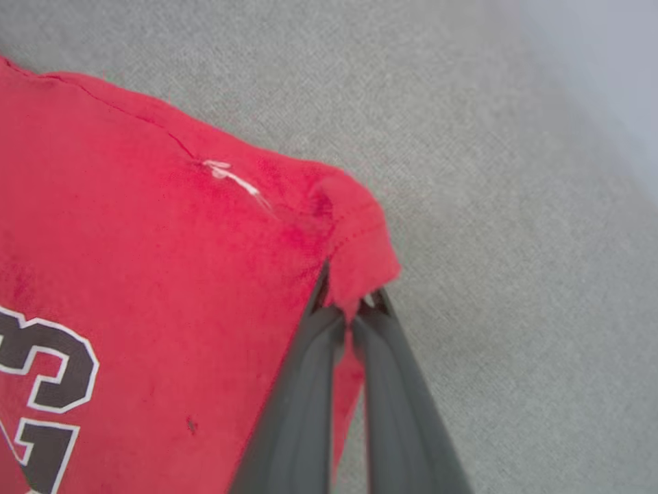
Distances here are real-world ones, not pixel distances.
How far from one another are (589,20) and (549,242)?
0.898 ft

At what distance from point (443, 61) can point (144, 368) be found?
282 mm

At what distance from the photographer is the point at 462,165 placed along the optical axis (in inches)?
9.28

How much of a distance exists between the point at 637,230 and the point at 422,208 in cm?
20.2

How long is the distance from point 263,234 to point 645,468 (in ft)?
1.19

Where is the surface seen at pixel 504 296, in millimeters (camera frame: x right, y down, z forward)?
(125, 35, 234)

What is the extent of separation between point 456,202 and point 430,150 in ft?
0.13

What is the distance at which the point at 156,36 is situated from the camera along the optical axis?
0.683ft

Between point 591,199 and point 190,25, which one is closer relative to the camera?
point 190,25

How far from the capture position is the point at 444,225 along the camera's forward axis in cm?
22.9

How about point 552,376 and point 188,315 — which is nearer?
point 188,315

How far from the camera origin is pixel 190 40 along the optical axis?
8.31 inches

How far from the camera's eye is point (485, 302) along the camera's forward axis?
0.23m

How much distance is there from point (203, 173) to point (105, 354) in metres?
0.12

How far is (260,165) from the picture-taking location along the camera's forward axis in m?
0.20

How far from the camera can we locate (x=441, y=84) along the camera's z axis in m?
0.24

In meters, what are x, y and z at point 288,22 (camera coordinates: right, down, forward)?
(-0.027, -0.150, 0.222)

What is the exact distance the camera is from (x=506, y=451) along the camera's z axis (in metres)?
0.23

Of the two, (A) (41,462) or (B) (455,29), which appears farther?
(B) (455,29)

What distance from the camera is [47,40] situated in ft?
0.65

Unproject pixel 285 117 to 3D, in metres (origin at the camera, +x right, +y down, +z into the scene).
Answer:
(-0.028, -0.083, 0.217)
